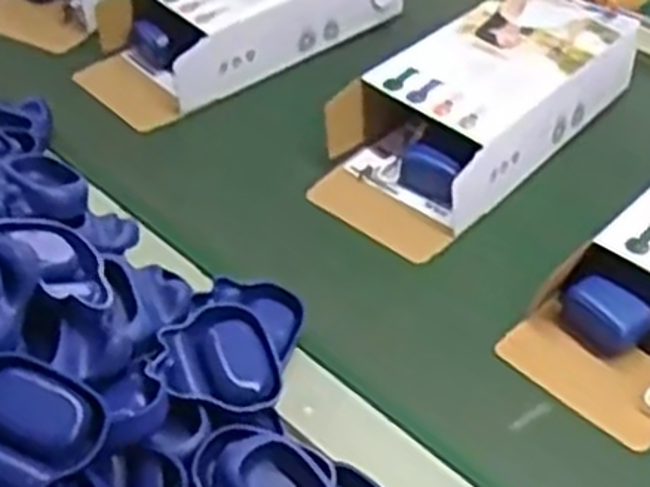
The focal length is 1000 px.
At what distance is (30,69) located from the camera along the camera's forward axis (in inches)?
27.07

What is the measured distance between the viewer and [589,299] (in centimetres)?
54.5

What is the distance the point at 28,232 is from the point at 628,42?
42.2 cm

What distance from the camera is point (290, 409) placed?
0.499 meters

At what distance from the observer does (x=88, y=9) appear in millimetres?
708

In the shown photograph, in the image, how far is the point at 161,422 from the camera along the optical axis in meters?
0.437

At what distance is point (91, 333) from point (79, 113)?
0.816 feet

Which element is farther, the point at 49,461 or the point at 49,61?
the point at 49,61

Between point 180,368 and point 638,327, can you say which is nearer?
point 180,368

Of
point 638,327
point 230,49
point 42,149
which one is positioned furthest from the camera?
point 230,49

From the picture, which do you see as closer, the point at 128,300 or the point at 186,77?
the point at 128,300

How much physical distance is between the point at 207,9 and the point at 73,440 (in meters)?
0.353

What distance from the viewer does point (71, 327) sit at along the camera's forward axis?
0.449 meters

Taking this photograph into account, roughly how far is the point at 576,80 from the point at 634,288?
16.8 centimetres

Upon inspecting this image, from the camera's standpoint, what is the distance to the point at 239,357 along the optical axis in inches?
18.99

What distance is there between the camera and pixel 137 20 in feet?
2.268

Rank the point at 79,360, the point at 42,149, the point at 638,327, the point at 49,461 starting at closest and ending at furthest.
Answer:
1. the point at 49,461
2. the point at 79,360
3. the point at 638,327
4. the point at 42,149

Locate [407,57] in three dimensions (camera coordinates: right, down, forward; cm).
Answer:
(5.2, -11.9, 64.2)

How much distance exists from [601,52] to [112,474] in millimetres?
424

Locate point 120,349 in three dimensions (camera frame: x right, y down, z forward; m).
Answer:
(-0.095, 0.049, 0.459)

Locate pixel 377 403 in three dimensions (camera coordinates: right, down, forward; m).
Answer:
(0.027, 0.083, 0.525)

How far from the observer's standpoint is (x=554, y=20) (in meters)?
0.684

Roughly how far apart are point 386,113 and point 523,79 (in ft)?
0.286
